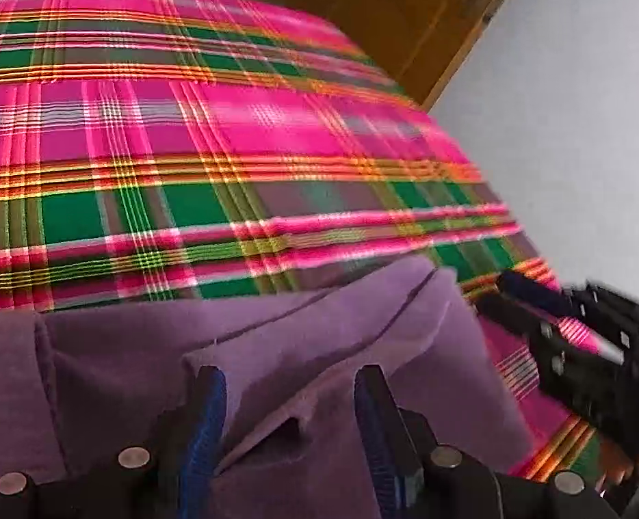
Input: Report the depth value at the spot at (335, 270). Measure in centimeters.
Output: 27.1 centimeters, roughly.
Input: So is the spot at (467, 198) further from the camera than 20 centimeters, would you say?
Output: Yep.
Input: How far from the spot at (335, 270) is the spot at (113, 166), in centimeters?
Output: About 16.0 centimeters, straight-line.
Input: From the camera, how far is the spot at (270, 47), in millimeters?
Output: Around 470 millimeters.
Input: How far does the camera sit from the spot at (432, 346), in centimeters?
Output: 22.3 centimeters from the camera.
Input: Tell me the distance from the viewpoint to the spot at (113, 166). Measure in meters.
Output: Looks like 0.242 meters.
